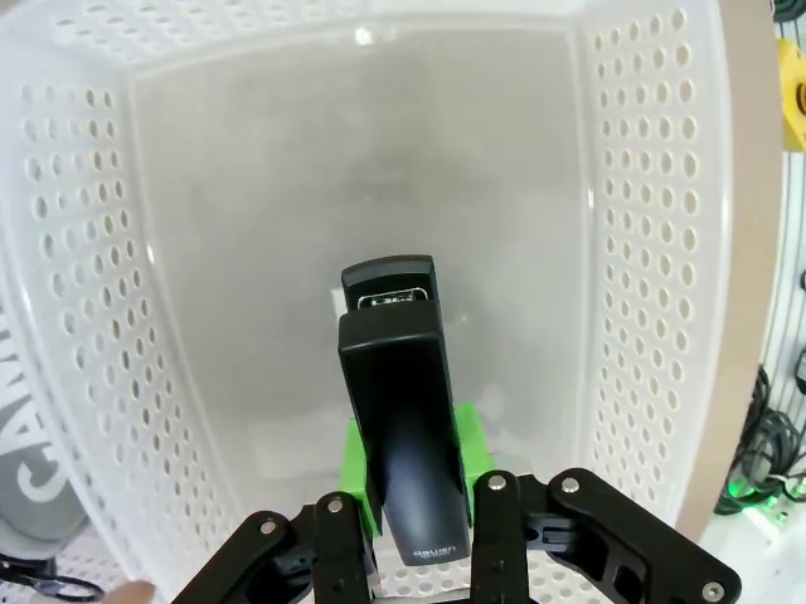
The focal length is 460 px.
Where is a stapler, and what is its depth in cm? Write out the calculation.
Pixel: (399, 415)
Edges: (356, 418), (453, 404)
Apparent size = √((453 - 356)² + (418 - 404)²) = 98 px
Physical size ≈ 2.6 cm
Distance from the camera = focal length · physical size / apparent size = 460 · 2.6 / 98 = 12.2 cm
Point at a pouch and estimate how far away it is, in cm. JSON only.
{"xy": [27, 466], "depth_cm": 15.0}
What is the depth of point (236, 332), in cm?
18.3
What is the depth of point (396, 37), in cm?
15.0
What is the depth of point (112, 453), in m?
0.131
